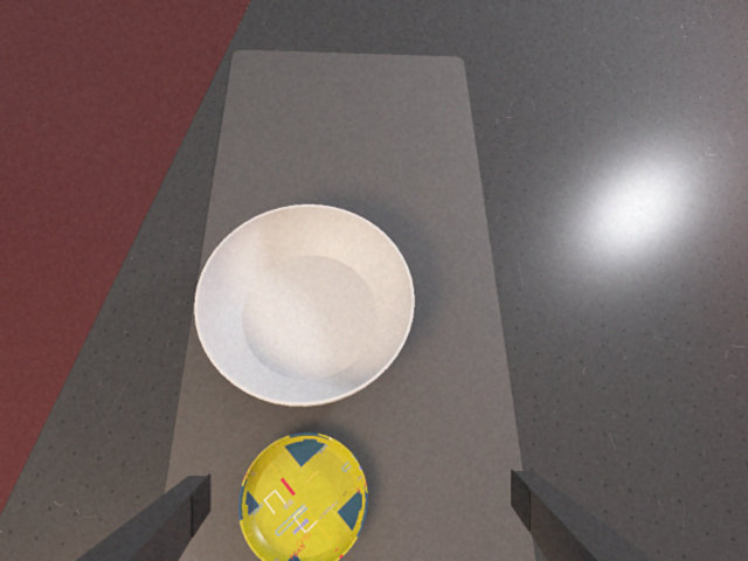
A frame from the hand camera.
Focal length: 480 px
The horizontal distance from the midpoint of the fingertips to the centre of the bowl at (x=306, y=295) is 0.144 m.
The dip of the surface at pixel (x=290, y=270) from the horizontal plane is 0°.
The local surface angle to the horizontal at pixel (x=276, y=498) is 0°.
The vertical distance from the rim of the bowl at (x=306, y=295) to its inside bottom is 0.038 m.
